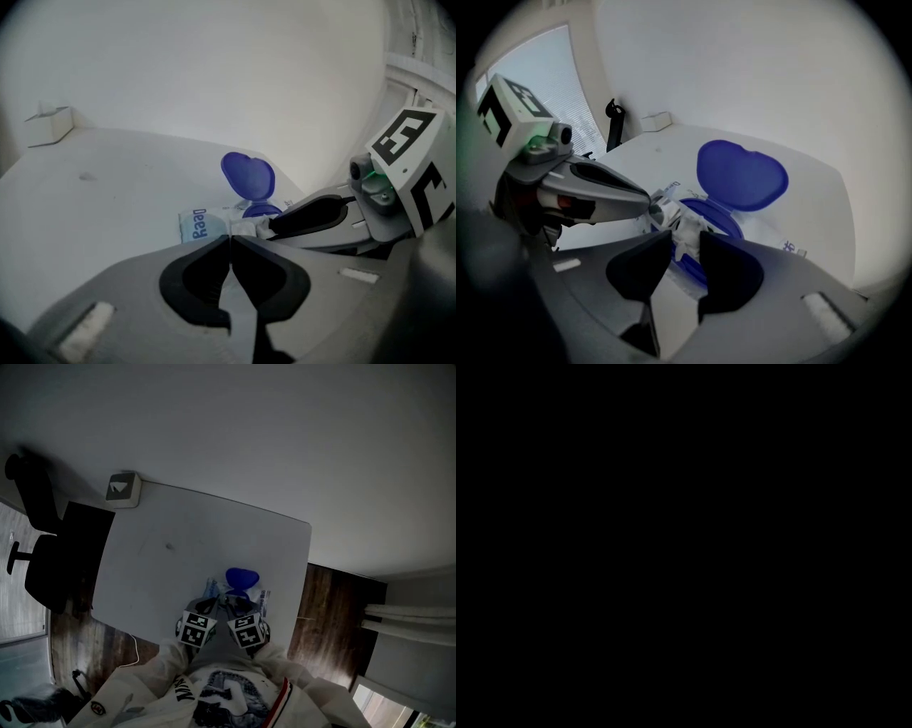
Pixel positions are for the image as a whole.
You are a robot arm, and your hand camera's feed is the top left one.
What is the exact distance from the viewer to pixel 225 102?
343mm

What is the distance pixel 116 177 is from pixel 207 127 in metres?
0.310

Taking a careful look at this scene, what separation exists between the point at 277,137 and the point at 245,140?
15.8 centimetres

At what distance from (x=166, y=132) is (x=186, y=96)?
0.126 m

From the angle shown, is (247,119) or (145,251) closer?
(145,251)

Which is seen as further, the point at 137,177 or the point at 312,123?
the point at 312,123

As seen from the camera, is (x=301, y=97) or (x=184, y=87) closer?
(x=184, y=87)

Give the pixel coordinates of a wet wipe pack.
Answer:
[198,226]

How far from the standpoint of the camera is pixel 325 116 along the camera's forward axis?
505 mm

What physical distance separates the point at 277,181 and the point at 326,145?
2.143 ft

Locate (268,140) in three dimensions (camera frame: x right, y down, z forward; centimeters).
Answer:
(17.7, -18.0, 50.1)

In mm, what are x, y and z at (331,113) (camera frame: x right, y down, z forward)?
(578, -378, 501)

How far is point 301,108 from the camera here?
43.5 centimetres

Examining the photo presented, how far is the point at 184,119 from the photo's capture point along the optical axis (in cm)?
33.9

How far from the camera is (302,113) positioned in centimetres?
45.5

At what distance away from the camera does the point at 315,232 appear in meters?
0.091

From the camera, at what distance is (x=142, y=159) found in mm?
218

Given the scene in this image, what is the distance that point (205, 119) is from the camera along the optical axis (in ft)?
1.188
